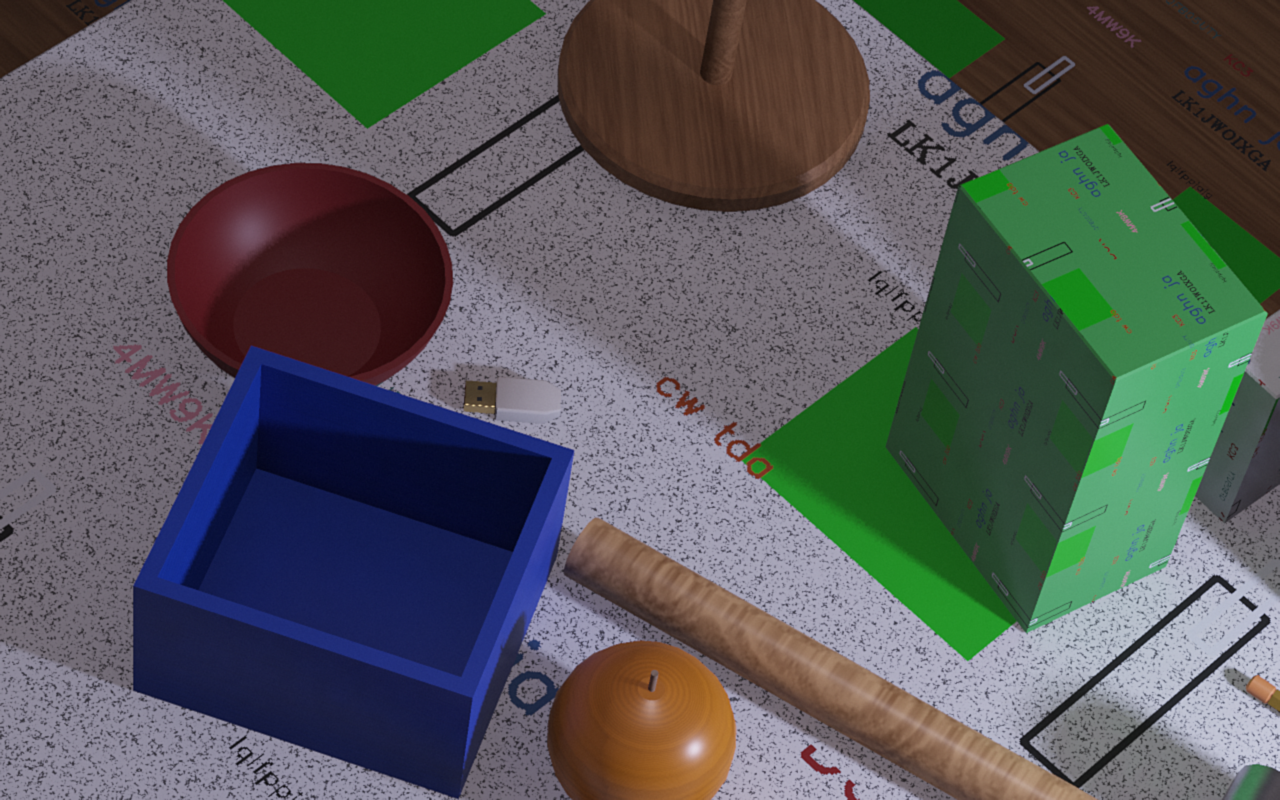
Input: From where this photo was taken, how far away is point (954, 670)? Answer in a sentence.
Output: It's about 137 cm away.
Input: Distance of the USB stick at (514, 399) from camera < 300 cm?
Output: yes
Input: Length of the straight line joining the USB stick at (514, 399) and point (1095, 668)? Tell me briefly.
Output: Around 24 cm.
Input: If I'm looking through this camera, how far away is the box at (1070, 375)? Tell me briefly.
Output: Somewhere near 128 cm.
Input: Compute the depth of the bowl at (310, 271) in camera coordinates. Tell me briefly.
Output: 144 cm or so.
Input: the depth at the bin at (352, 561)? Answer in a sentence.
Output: Its depth is about 136 cm.
